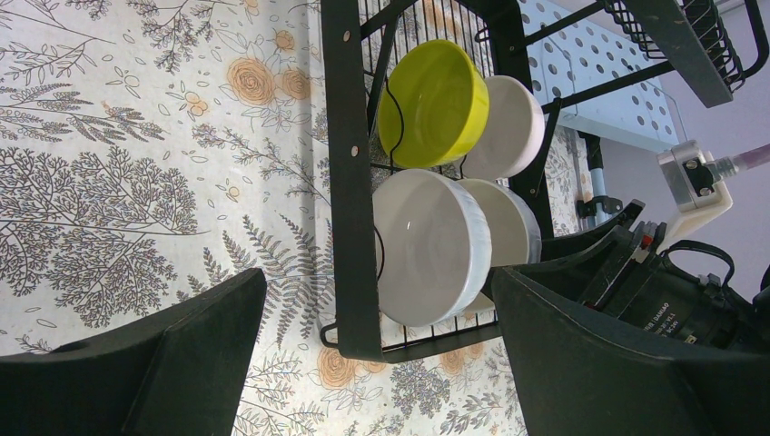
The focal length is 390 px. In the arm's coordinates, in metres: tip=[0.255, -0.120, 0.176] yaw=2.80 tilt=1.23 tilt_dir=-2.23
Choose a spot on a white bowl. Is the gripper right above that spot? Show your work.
White bowl: pixel (429, 215)
Going straight down, the gripper lands at: (224, 291)
Error right in the picture: about 0.123 m
Error up in the picture: about 0.060 m
Picture right, in the arm's axes = (cos(yaw), sin(yaw)) = (cos(2.80), sin(2.80)) = (-0.942, 0.335)
Picture up, in the arm's axes = (-sin(yaw), cos(yaw)) = (-0.335, -0.942)
Move = error right * picture right + error up * picture up = 0.123 * (-0.942, 0.335) + 0.060 * (-0.335, -0.942) = (-0.136, -0.015) m
Goal = tip + move = (0.255, -0.120) + (-0.136, -0.015) = (0.119, -0.135) m
Distance to move = sqrt((-0.136)^2 + (-0.015)^2) = 0.137 m
Lined up (within 0.02 m)? 0.137 >= 0.02, so no
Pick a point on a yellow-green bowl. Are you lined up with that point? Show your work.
Yellow-green bowl: pixel (437, 86)
Going straight down, the gripper lands at: (224, 291)
Error right in the picture: about 0.151 m
Error up in the picture: about 0.191 m
Picture right, in the arm's axes = (cos(yaw), sin(yaw)) = (cos(2.80), sin(2.80)) = (-0.942, 0.335)
Picture up, in the arm's axes = (-sin(yaw), cos(yaw)) = (-0.335, -0.942)
Move = error right * picture right + error up * picture up = 0.151 * (-0.942, 0.335) + 0.191 * (-0.335, -0.942) = (-0.206, -0.129) m
Goal = tip + move = (0.255, -0.120) + (-0.206, -0.129) = (0.049, -0.249) m
Distance to move = sqrt((-0.206)^2 + (-0.129)^2) = 0.243 m
Lined up (within 0.02 m)? 0.243 >= 0.02, so no
